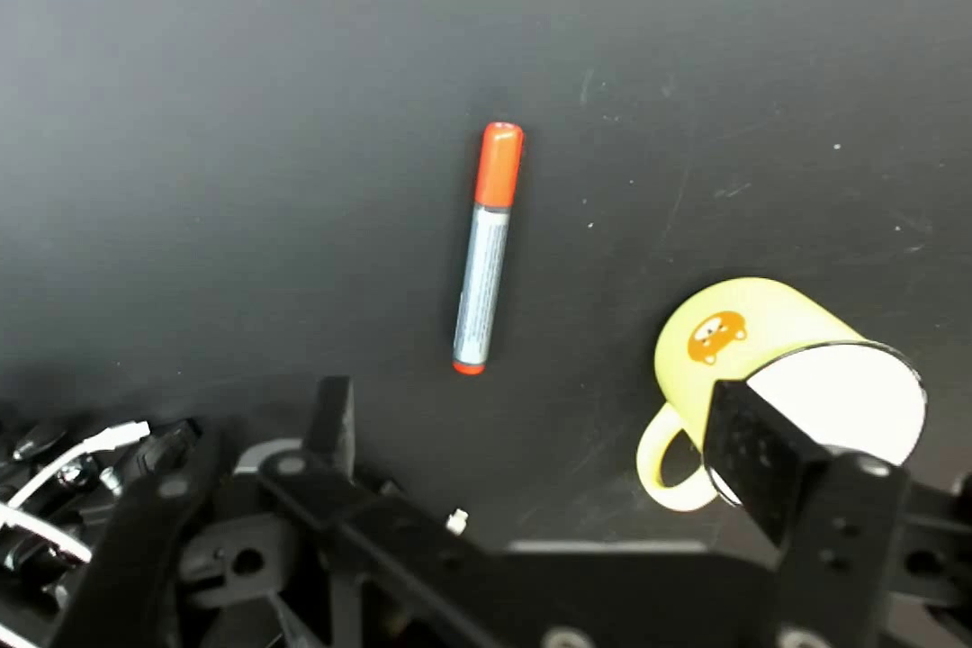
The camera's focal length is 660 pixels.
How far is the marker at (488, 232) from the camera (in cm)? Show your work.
Real span ≈ 13.1 cm
Endpoints: (467, 374), (506, 123)
Apparent span = √((506 − 467)² + (374 − 123)²) = 254 px
Distance = focal length × real span ÷ apparent span = 660 × 13.1 ÷ 254 = 34.0 cm
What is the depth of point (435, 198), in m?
0.330
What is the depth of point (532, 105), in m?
0.310
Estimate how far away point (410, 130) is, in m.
0.315
